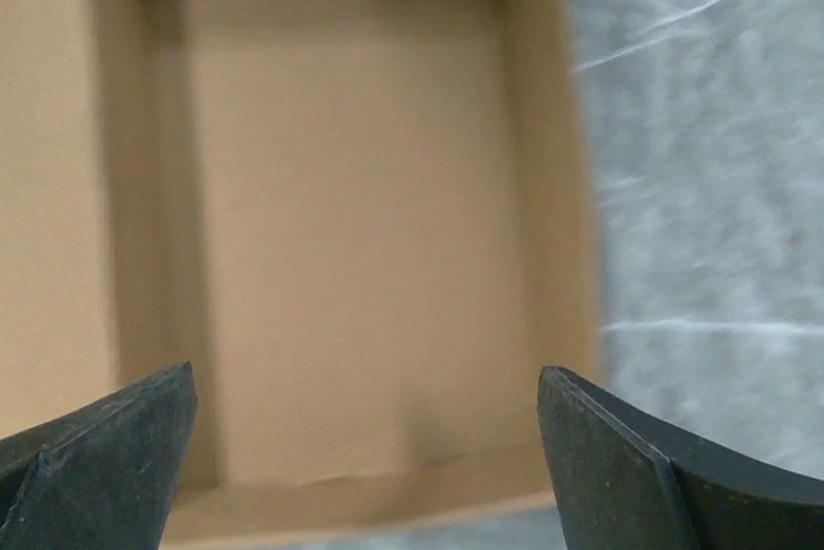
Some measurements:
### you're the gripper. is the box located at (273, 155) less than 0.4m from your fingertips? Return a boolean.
True

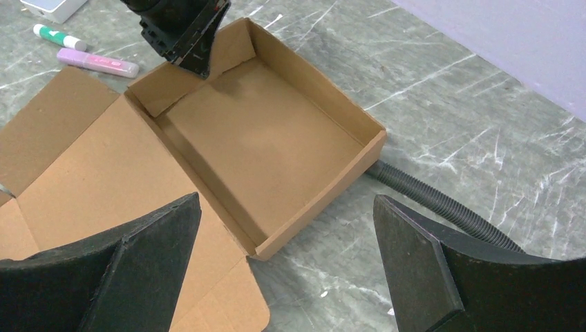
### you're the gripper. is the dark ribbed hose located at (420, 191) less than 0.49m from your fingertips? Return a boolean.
True

